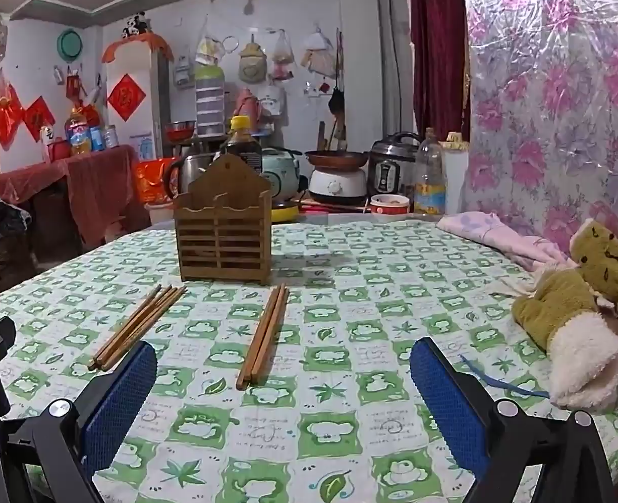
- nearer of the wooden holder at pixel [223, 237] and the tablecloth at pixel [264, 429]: tablecloth
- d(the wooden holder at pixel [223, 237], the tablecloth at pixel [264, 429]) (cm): 31
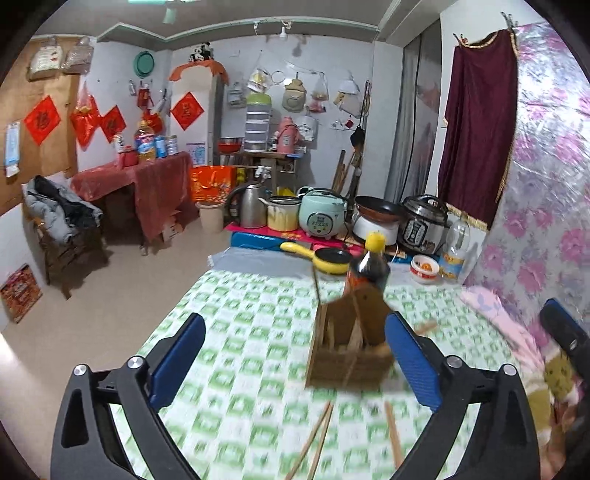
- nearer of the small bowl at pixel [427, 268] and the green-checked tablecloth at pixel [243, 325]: green-checked tablecloth
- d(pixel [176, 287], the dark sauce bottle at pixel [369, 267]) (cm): 137
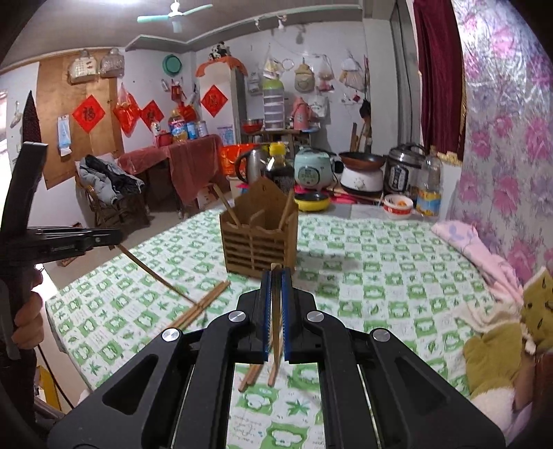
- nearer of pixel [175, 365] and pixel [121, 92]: pixel [175, 365]
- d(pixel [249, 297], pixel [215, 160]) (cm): 239
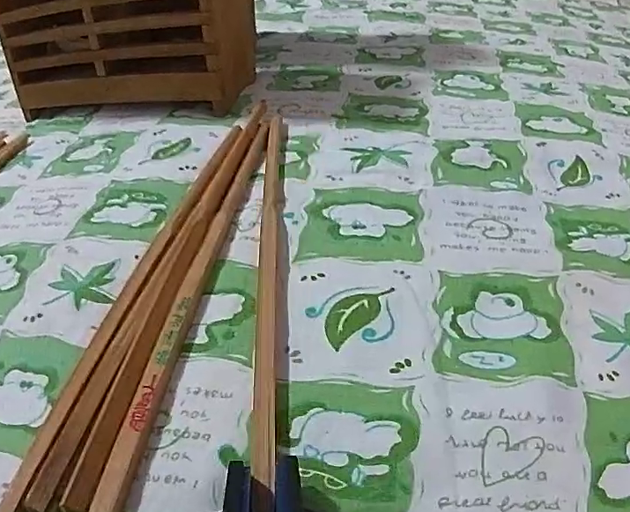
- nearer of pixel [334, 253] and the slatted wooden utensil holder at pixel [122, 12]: pixel [334, 253]
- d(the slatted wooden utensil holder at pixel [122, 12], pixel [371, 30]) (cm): 19
